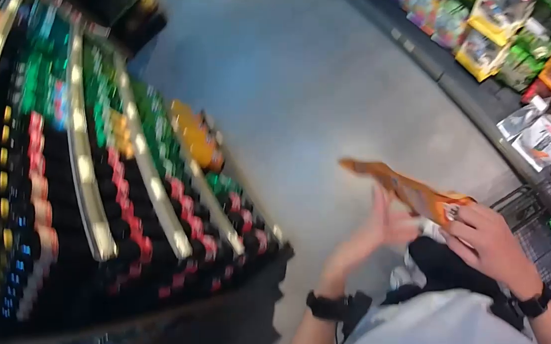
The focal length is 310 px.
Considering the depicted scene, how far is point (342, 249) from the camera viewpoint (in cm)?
40.9

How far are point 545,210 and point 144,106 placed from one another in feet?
6.49

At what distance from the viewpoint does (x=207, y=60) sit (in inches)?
72.17

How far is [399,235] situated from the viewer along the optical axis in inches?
19.16

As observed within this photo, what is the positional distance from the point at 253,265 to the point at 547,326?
1293 millimetres

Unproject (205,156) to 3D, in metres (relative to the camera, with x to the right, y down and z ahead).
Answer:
(-0.351, -0.073, 1.491)

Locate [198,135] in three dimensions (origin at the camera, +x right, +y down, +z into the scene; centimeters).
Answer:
(-41.5, -18.7, 158.5)

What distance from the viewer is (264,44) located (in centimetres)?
176.9

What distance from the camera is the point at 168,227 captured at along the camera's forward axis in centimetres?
86.4

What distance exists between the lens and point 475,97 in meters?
1.28

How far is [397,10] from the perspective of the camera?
151.2cm

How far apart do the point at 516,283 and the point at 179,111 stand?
5.452 feet

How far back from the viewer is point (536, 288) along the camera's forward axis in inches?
11.41

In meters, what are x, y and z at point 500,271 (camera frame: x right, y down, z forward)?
(0.294, 0.142, 0.317)

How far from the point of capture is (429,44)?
142.2 centimetres
